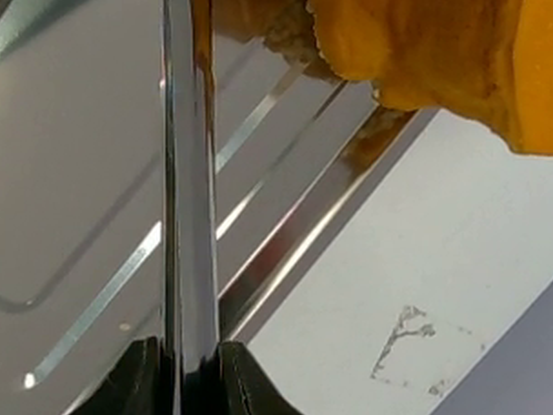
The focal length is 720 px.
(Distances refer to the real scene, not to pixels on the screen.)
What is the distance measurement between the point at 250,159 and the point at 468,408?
318mm

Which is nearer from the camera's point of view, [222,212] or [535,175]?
[222,212]

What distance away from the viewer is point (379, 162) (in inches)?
11.85

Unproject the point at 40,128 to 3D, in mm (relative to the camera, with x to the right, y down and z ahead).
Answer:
(-68, -23, 201)

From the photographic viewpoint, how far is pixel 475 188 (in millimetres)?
373

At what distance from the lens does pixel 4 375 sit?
0.227 m

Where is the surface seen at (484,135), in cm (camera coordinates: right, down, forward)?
(9.9, -3.4, 35.9)

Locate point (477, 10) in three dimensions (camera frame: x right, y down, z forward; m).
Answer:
(0.050, -0.050, 0.189)

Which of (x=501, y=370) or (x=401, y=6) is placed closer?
(x=401, y=6)

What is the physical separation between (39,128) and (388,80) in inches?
4.60

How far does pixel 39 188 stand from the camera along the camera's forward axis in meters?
0.208

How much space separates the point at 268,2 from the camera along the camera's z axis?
238 millimetres

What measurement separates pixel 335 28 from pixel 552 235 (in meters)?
0.279

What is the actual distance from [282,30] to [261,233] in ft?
0.257

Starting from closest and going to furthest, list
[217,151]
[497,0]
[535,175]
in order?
[497,0] → [217,151] → [535,175]

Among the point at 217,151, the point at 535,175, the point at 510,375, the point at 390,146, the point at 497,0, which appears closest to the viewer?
the point at 497,0

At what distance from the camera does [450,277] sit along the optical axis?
0.395m

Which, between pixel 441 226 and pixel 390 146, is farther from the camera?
pixel 441 226

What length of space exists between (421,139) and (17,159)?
0.614 ft

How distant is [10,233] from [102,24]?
0.067 m

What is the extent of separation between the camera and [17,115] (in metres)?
0.194

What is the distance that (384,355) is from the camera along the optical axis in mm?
386

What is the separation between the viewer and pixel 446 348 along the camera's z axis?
429 mm
